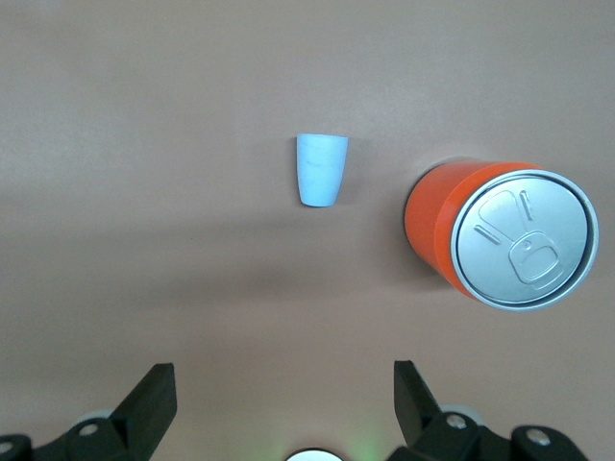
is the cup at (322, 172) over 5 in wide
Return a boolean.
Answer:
false
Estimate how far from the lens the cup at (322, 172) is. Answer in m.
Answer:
0.547 m
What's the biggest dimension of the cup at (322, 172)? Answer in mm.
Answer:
111 mm
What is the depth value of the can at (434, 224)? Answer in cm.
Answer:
45.9 cm
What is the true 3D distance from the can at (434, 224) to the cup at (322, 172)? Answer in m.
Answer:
0.179 m
